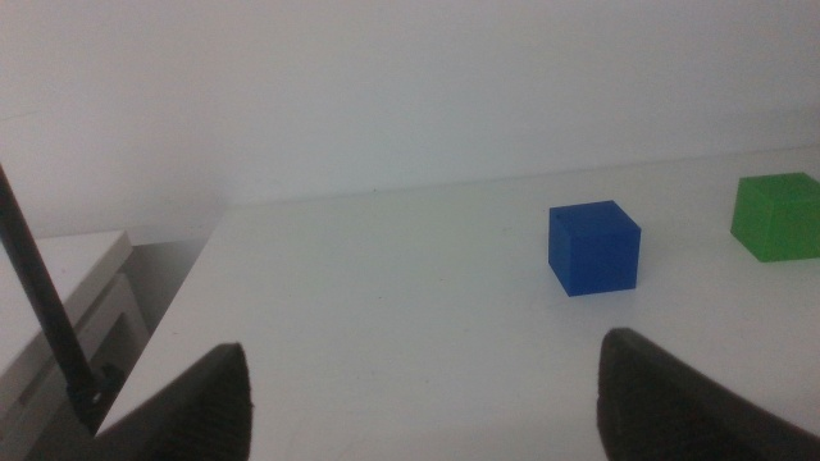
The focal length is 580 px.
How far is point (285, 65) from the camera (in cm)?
58.7
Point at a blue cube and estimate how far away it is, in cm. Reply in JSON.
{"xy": [593, 249], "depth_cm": 42.0}
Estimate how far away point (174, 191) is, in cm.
64.9
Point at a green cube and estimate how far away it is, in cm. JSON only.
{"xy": [777, 217], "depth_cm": 43.8}
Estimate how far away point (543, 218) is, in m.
0.56
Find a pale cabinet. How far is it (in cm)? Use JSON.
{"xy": [92, 272], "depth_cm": 55.6}
